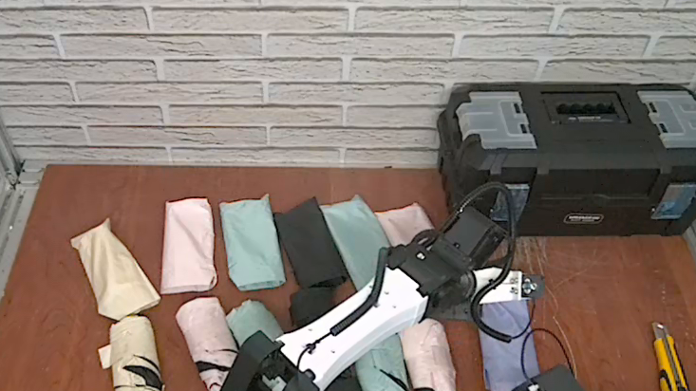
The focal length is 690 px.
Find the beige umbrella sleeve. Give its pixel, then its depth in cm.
(119, 285), 104.0 cm
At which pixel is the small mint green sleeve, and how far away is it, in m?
(363, 239), 1.121 m
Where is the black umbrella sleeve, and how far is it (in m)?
(310, 251), 1.098 m
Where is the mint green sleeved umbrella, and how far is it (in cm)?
(250, 237), 111.7 cm
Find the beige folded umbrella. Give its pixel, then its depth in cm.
(130, 356), 94.7 cm
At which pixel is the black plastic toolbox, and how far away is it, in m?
(620, 158), 1.020 m
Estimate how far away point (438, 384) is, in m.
0.934
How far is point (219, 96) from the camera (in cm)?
116.3
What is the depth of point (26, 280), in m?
1.081
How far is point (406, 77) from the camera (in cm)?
114.0
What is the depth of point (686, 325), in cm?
103.7
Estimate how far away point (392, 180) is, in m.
1.231
